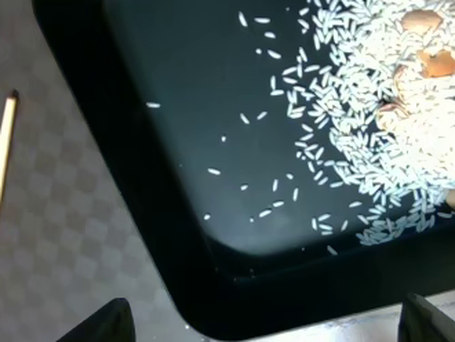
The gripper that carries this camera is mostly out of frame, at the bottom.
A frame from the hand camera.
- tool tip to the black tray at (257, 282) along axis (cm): 12.3
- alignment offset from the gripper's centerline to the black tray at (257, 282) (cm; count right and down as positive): (-0.1, 8.3)
